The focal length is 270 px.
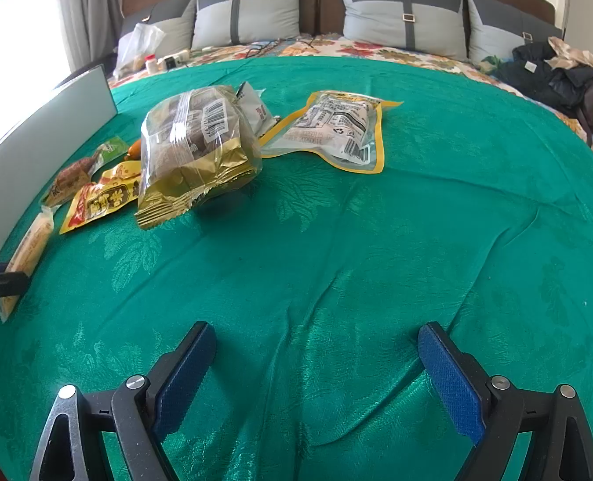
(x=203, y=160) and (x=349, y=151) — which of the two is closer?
(x=203, y=160)

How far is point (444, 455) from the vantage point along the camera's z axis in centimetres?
7.1

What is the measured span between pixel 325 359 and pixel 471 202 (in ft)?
0.476

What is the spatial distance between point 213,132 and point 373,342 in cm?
12.5

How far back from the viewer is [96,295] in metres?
0.133

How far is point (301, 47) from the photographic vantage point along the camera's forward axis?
2.655ft

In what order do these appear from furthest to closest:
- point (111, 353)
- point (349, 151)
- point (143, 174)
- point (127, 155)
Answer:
1. point (127, 155)
2. point (349, 151)
3. point (143, 174)
4. point (111, 353)

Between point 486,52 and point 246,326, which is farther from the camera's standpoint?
point 486,52

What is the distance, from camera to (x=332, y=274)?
5.22 inches

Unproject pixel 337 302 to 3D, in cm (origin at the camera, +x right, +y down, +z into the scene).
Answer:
(1.9, 2.9, 12.3)

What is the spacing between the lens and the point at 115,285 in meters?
0.137

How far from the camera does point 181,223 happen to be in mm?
164

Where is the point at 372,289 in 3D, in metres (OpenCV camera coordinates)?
(0.036, 0.024, 0.125)

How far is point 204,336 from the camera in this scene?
10.1cm

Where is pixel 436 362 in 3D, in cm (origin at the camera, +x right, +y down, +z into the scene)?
(5.2, 4.6, 8.5)

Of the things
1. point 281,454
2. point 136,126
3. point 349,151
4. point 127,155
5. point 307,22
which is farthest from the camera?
point 307,22

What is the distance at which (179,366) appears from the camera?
7.8 cm

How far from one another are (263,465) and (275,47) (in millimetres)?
1119

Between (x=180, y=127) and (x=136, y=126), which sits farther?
(x=136, y=126)

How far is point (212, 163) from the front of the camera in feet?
0.409

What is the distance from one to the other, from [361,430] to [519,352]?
0.089m

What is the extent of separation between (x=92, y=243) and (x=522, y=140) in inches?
17.49

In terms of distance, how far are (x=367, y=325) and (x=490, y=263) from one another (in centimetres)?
8.6
